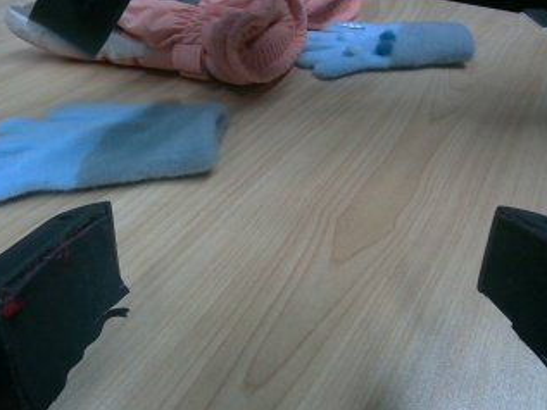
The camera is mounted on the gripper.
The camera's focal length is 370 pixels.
I'd like the distance from the camera to pixel (458, 205). Roughly is fine. Spell it out.
Eighteen centimetres
Where along the depth axis is pixel (252, 331), counting from the camera? Roughly is fine. Spell it out.
Thirteen centimetres
Which is further off, pixel (509, 31) or pixel (145, 360)?
Pixel (509, 31)
Can you estimate how far pixel (145, 360) is from pixel (509, 31)? Roughly is fine. Spell it out.
Thirty-eight centimetres
Report the depth value at pixel (85, 192). Roughly is fine. Spell it out.
Eighteen centimetres
